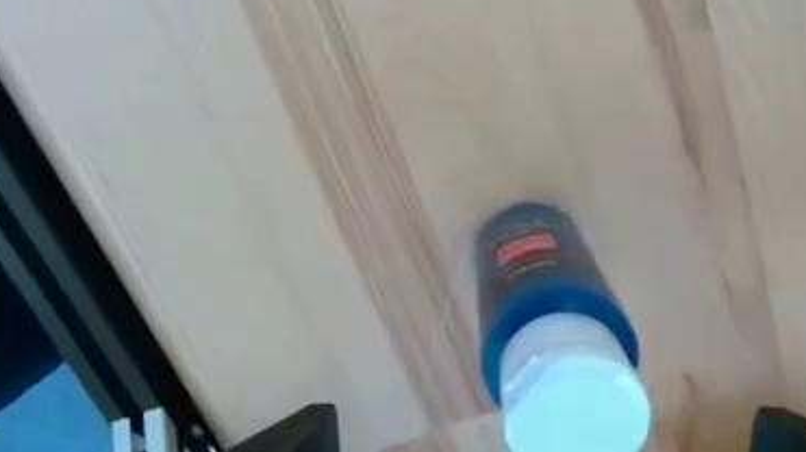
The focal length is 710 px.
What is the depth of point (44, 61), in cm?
19.1
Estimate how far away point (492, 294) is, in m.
0.16
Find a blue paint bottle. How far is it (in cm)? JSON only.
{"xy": [561, 350], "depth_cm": 12.6}
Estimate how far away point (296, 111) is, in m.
0.20
